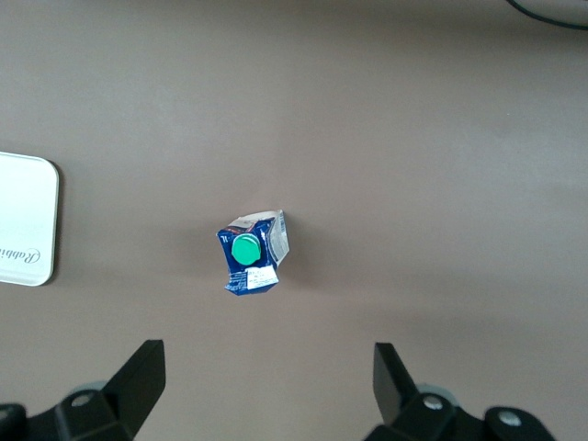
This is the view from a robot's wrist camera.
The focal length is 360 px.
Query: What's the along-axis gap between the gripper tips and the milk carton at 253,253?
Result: Close to 9.4 inches.
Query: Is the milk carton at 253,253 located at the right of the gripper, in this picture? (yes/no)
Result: no
